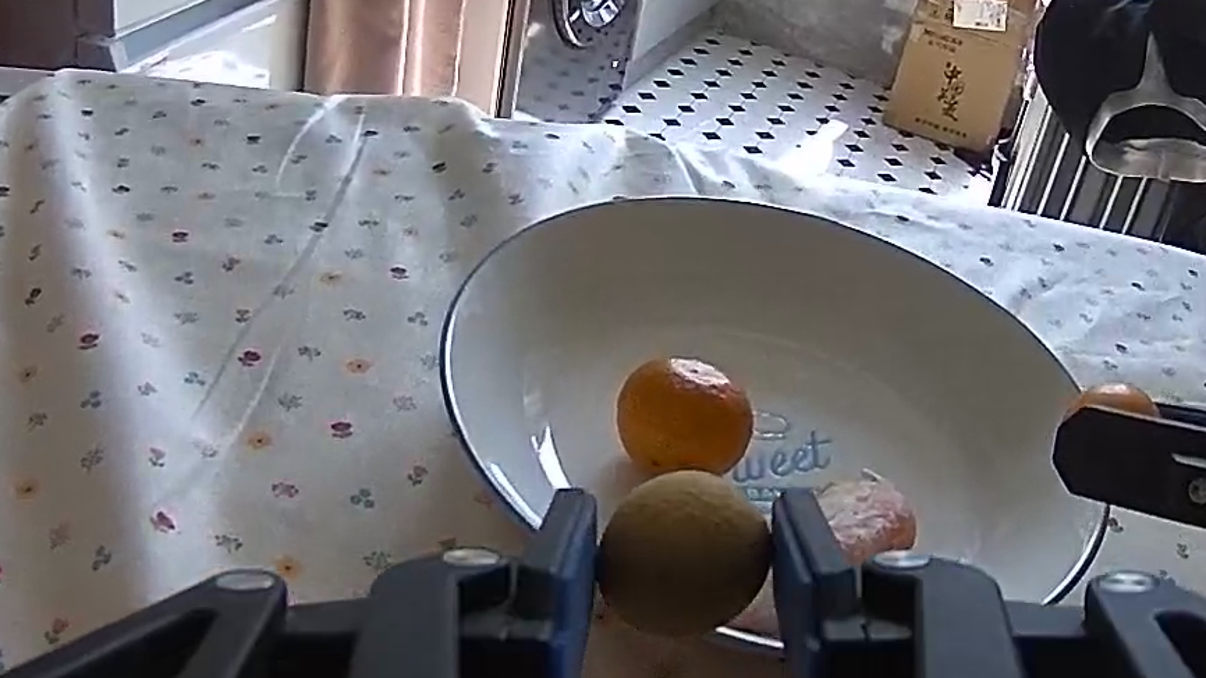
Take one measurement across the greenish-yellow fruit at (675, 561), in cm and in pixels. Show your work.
True span ~ 2.3 cm
Edge pixels: (620, 617), (742, 495)
Apparent span = sqrt((742 - 620)**2 + (617 - 495)**2) = 173 px
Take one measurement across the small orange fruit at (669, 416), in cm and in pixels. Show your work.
True span ~ 3.9 cm
Edge pixels: (616, 416), (752, 416)
Apparent span = 752 - 616 = 136 px
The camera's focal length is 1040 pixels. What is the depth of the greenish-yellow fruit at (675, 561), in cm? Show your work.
Distance = focal length * true span / apparent span = 1040 * 2.3 / 173 = 13.8 cm
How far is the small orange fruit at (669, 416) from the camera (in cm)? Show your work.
Distance = focal length * true span / apparent span = 1040 * 3.9 / 136 = 29.8 cm
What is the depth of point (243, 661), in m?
0.076
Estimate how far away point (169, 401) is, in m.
0.284
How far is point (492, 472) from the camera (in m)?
0.252
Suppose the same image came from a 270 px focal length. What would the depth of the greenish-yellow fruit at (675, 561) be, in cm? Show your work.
Distance = focal length * true span / apparent span = 270 * 2.3 / 173 = 3.6 cm
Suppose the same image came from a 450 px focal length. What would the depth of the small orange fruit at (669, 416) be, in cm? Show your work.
Distance = focal length * true span / apparent span = 450 * 3.9 / 136 = 12.9 cm
